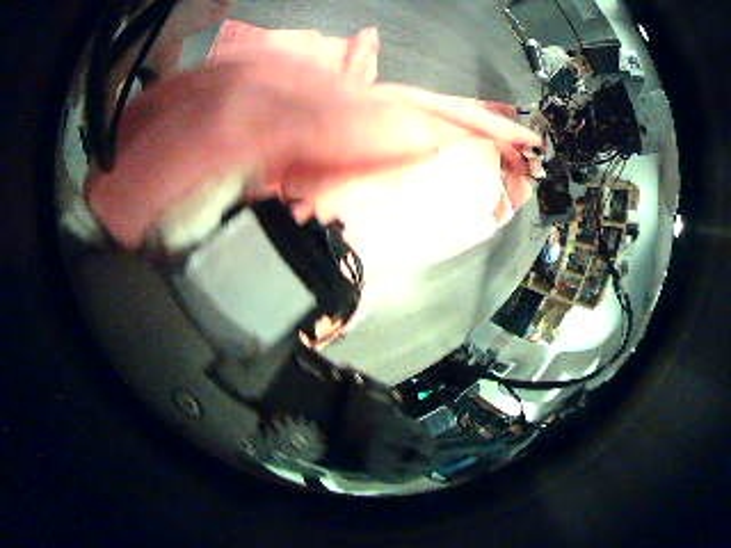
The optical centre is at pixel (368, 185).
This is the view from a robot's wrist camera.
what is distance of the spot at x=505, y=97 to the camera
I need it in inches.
Its depth is about 10.7 inches.
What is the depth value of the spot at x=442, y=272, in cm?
Roughly 21.9 centimetres.
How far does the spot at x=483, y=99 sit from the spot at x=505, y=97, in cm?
The distance is about 11.0 centimetres.
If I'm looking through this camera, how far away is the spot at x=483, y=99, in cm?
About 23.7 centimetres.
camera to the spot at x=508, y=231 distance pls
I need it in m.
0.295 metres.
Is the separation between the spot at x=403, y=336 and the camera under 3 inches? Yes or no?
no
